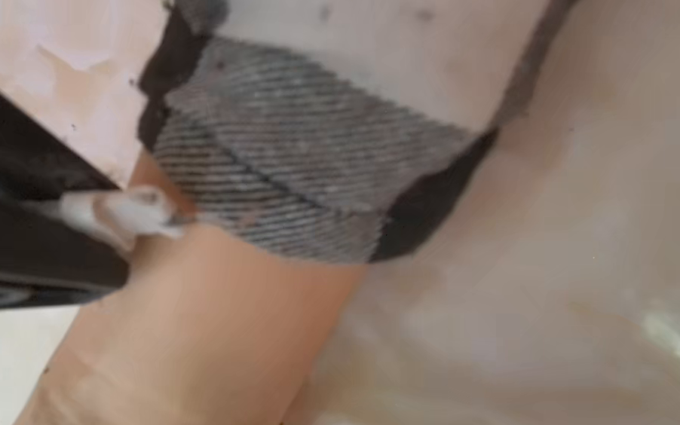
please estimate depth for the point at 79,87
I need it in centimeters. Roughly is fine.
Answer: 13
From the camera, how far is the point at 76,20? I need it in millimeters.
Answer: 126
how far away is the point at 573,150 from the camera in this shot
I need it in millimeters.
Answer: 106
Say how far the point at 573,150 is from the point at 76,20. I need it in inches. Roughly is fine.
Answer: 5
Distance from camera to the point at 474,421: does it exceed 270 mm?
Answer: No
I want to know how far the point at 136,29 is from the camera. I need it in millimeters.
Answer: 122
